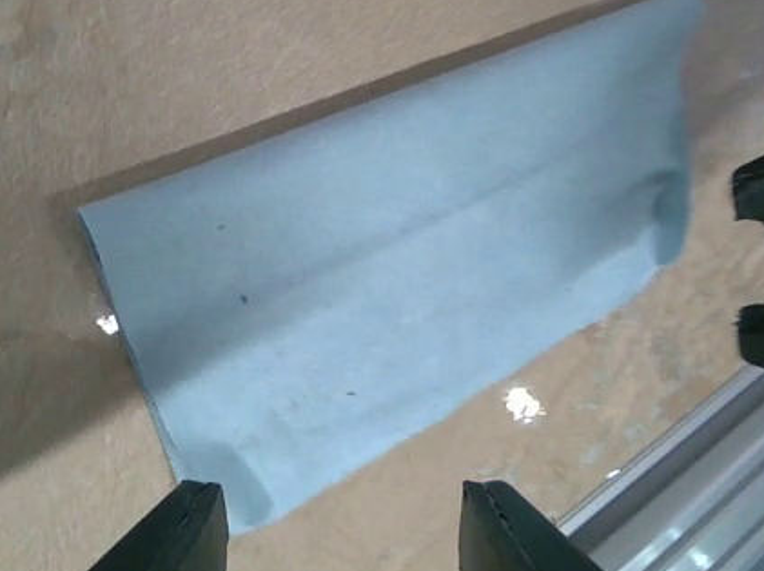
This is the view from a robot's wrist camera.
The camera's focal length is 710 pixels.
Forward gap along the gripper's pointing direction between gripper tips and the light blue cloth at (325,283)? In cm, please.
Around 4.1 cm

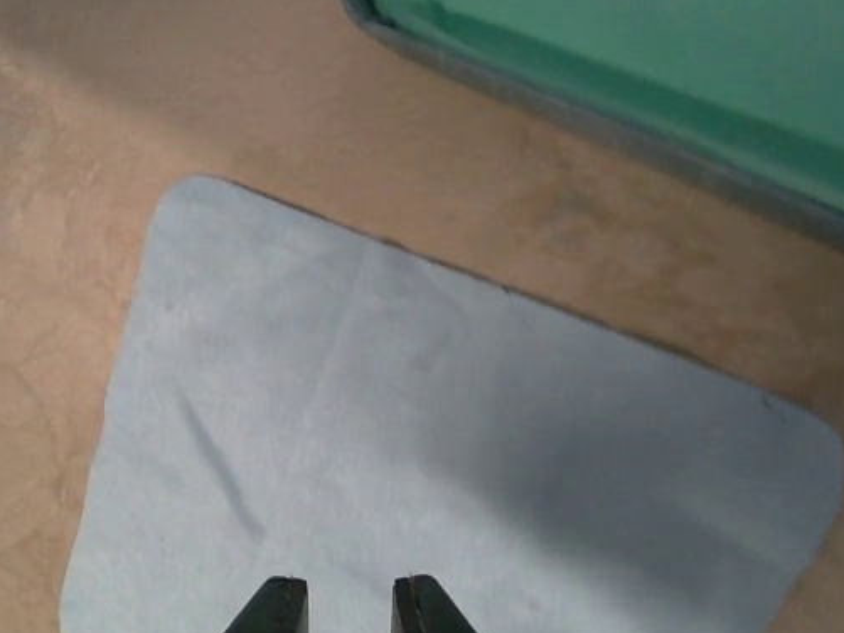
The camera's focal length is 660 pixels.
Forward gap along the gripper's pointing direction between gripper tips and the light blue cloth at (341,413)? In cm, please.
Around 4.8 cm

